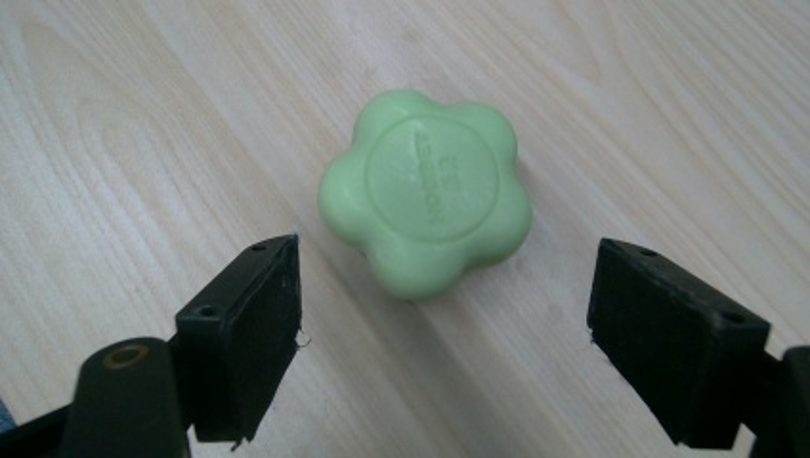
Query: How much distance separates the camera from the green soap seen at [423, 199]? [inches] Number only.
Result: 4.7
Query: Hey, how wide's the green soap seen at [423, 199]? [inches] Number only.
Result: 2.4
